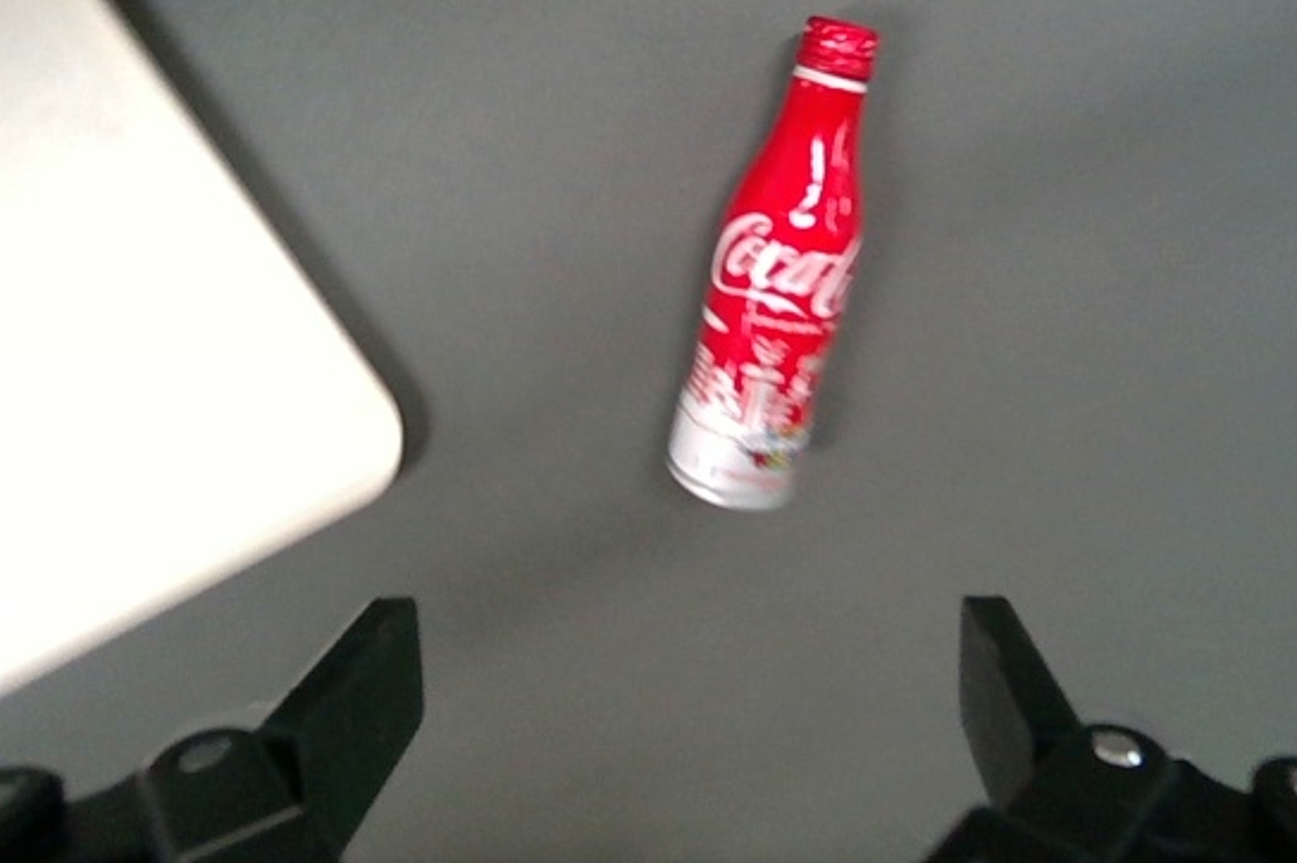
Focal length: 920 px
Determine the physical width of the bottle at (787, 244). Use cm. 5.1 centimetres
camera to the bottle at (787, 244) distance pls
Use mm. 326 millimetres
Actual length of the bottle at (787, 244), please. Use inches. 7.4 inches
